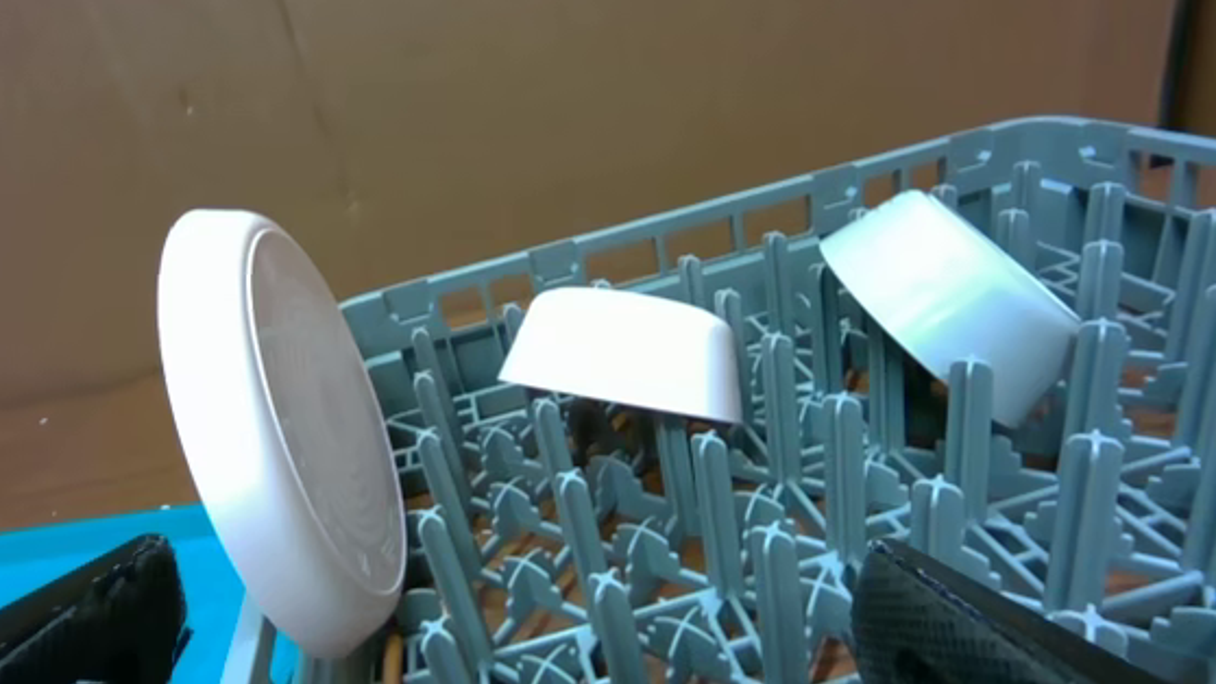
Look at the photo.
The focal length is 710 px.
The real width of the small white cup at [949, 295] is roughly 54 millimeters.
